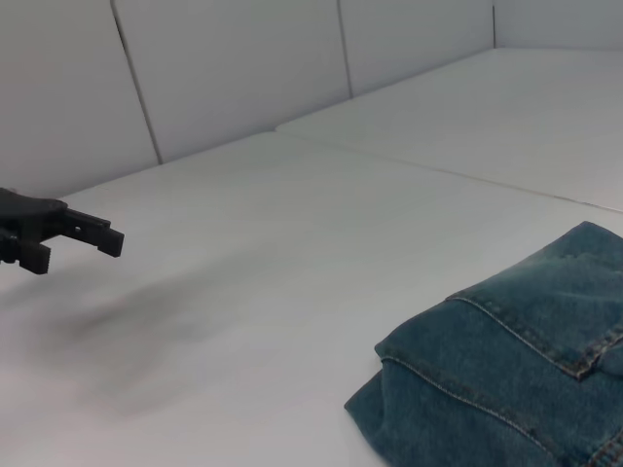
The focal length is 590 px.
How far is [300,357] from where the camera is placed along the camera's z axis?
41.7 cm

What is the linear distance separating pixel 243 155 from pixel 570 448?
70.1cm

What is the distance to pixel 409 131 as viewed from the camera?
0.864 metres

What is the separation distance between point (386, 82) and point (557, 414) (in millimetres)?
920

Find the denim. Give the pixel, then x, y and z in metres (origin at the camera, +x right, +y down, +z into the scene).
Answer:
(507, 389), at (0.098, 0.079, 0.306)

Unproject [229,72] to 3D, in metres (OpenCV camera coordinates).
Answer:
(-0.140, -0.260, 0.942)

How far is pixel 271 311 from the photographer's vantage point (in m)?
0.478

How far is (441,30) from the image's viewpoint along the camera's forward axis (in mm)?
1167

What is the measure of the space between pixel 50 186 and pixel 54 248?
0.649 feet

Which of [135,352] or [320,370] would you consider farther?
[135,352]

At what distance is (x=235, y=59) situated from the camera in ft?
3.091

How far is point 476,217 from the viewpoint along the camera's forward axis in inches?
22.49

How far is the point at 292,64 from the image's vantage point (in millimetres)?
1002

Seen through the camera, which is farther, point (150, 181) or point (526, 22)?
point (526, 22)

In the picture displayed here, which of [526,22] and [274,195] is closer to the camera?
[274,195]

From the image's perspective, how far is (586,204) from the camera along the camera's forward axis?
55.6cm

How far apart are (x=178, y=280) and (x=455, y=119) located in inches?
20.24

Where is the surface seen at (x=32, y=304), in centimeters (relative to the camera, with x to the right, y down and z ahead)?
(-27.1, 6.5, 56.8)
